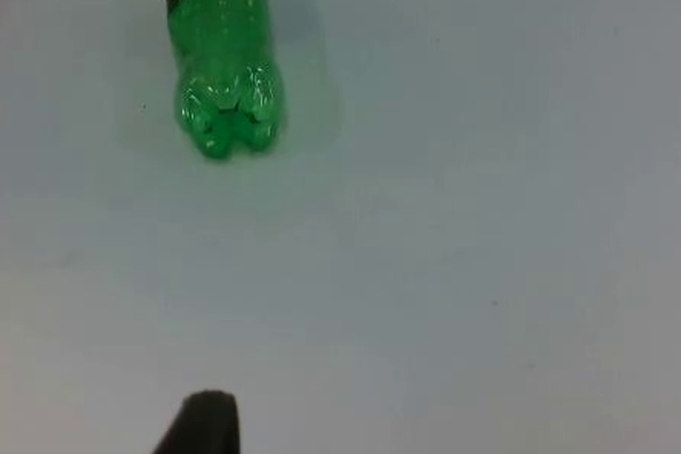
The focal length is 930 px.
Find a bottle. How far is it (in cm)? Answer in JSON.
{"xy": [230, 92], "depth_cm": 50.7}
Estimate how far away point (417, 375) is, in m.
0.436
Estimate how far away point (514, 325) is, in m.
0.448
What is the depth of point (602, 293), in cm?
45.6
